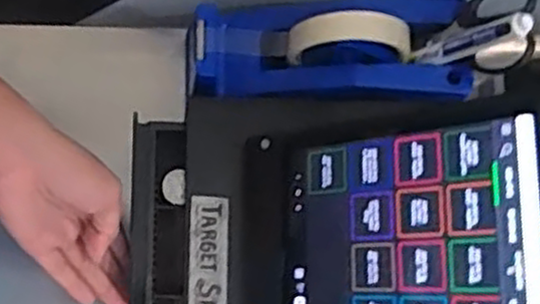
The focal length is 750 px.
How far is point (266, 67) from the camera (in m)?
0.503
